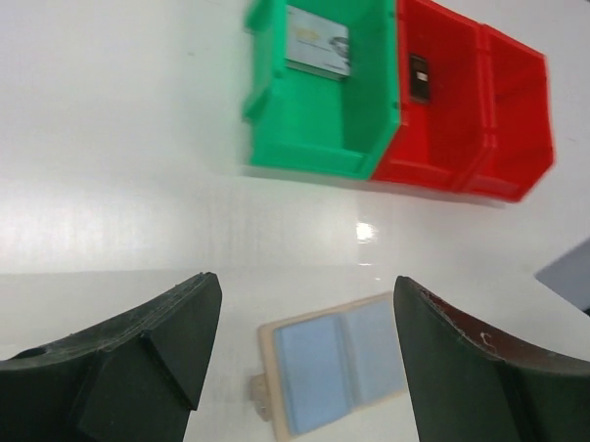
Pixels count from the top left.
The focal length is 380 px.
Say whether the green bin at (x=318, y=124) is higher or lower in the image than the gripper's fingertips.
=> Higher.
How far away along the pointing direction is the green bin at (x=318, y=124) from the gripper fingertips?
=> 24.9 cm forward.
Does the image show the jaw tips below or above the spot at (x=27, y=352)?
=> Above.
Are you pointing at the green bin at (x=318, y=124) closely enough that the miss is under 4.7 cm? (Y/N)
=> N.
